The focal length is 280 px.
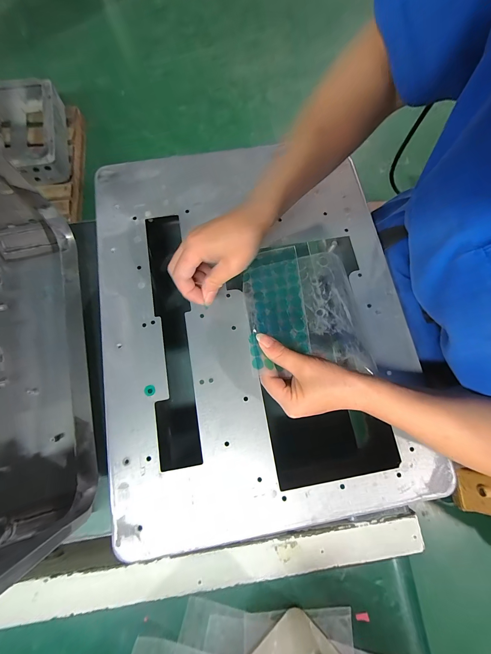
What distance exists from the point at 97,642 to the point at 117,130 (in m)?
1.698

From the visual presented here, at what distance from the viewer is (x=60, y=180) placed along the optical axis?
48.41 inches

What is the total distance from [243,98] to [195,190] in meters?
1.474

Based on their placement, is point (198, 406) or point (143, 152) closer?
point (198, 406)

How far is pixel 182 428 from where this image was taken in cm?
39.5

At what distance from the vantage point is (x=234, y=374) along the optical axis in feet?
1.004

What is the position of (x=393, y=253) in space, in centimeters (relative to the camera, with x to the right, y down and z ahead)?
(18.1, -9.0, 34.0)

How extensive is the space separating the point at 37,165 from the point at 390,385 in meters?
1.498

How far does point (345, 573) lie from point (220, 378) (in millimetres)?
333

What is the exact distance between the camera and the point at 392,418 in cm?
25.5

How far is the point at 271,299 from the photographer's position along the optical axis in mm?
304

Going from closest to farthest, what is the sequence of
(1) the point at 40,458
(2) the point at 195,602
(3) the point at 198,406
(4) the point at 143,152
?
(3) the point at 198,406, (2) the point at 195,602, (1) the point at 40,458, (4) the point at 143,152

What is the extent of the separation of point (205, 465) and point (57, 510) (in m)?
0.271

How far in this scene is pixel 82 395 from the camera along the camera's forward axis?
0.395 m

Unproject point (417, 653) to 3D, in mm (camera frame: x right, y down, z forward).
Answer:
(225, 428, 364)

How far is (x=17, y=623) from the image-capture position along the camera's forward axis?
350mm

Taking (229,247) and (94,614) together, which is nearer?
(229,247)

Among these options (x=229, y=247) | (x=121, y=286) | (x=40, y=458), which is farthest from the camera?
(x=40, y=458)

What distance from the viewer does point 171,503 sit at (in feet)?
0.901

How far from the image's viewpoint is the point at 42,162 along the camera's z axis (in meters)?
1.137

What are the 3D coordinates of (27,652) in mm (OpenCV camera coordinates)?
(-272, 408, 348)

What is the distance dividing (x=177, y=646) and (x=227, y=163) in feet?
2.041

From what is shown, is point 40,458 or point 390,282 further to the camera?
point 40,458
